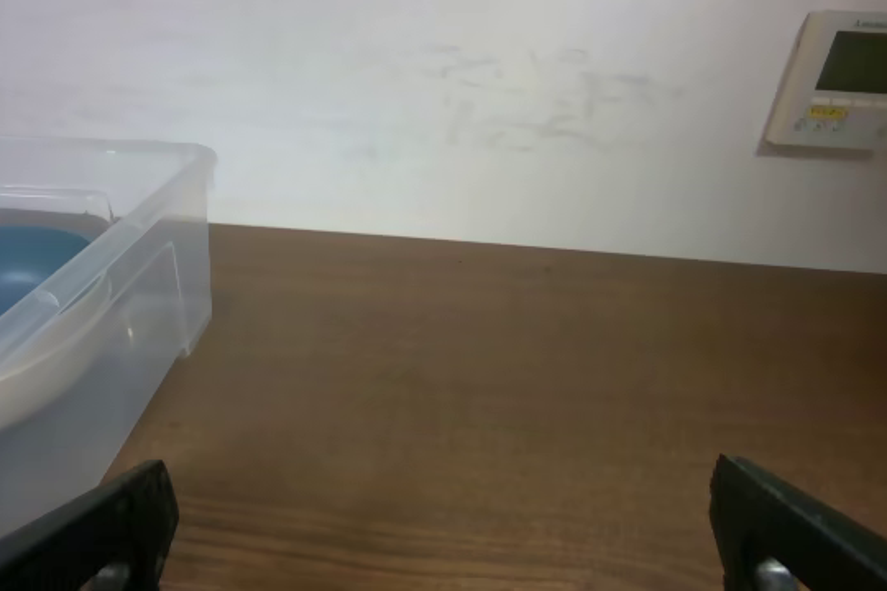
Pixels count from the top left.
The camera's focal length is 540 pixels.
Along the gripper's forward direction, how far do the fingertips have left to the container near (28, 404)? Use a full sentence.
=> The forward offset of the container near (28, 404) from the gripper's fingertips along the tool axis is 10.8cm.
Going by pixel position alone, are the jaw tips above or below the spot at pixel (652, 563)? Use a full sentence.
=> In the image, the jaw tips are above the spot at pixel (652, 563).
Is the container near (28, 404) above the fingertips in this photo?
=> Yes.
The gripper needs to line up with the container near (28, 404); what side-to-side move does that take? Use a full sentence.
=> To line the gripper up with the container near (28, 404), it needs to move 16.8cm left.
